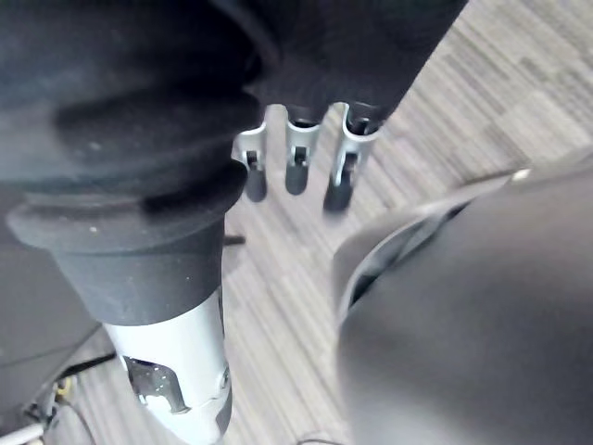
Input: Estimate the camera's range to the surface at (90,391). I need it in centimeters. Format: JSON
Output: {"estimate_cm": 102}
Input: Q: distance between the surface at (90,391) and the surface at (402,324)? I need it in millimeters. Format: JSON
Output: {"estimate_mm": 1317}
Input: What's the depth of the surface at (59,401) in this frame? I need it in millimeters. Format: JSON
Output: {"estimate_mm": 1112}
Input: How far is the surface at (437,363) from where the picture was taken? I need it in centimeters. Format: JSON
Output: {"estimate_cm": 10}
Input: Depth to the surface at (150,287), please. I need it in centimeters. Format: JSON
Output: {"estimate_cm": 6}
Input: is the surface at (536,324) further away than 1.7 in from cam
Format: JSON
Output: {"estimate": true}
